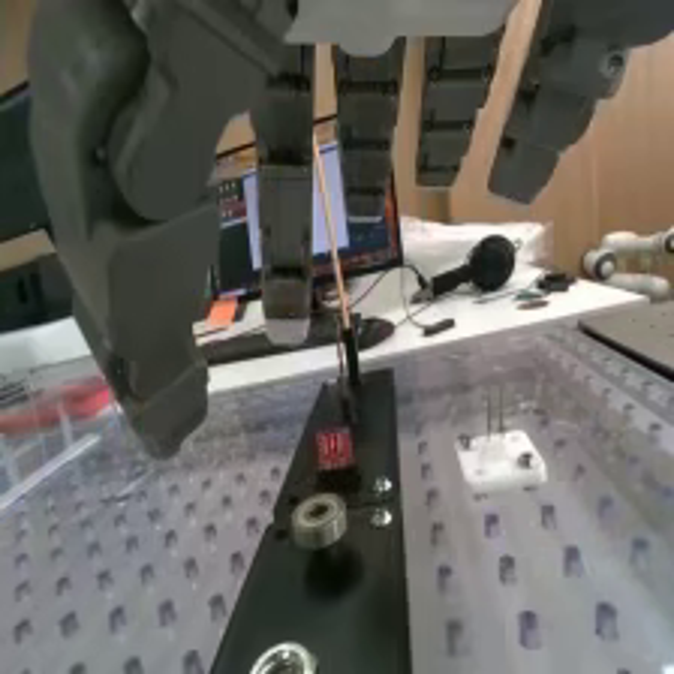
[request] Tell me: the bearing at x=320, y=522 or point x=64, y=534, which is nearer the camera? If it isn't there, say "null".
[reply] The bearing at x=320, y=522
